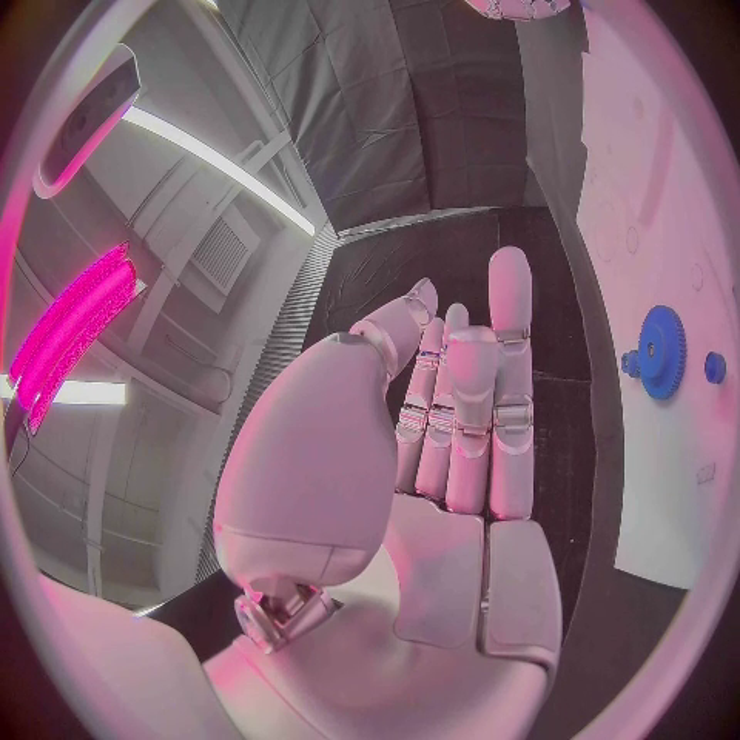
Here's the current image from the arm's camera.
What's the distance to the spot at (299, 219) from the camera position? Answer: The spot at (299, 219) sits about 151.9 cm away.
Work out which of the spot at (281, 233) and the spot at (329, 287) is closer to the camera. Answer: Closer: the spot at (329, 287)
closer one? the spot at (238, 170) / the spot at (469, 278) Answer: It looks like the spot at (469, 278) is nearer.
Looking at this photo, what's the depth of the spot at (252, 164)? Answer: 130.8 cm from the camera.
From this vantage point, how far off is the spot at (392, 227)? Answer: It's about 116.3 cm away.
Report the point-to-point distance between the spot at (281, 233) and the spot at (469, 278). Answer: It's about 199.0 cm.
